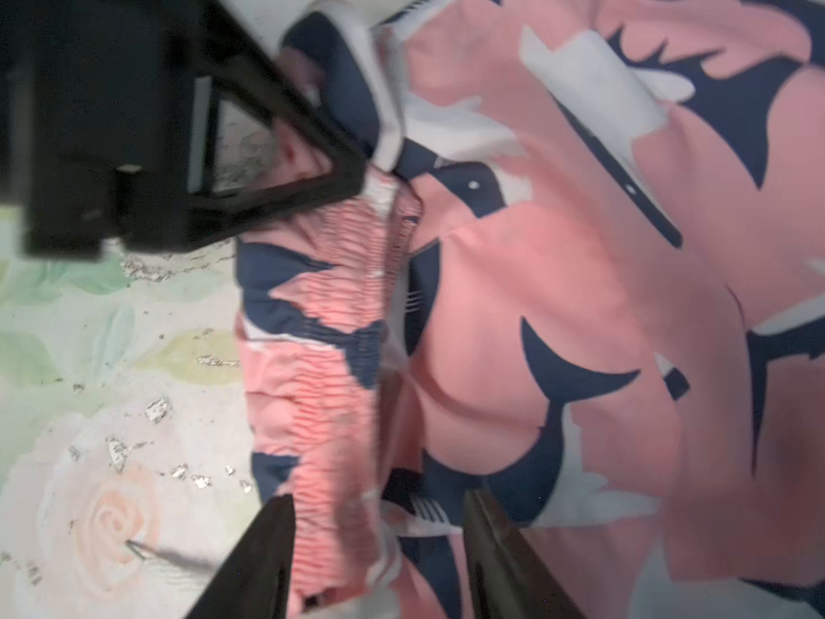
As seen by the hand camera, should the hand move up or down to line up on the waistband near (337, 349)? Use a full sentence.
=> For the fingers to point right at the waistband near (337, 349), the wrist-cam view says move up.
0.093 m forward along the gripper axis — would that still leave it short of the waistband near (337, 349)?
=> no
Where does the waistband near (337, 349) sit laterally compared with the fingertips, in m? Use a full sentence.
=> The lateral move that lines the hand up with the waistband near (337, 349) is 0.009 m to the left.
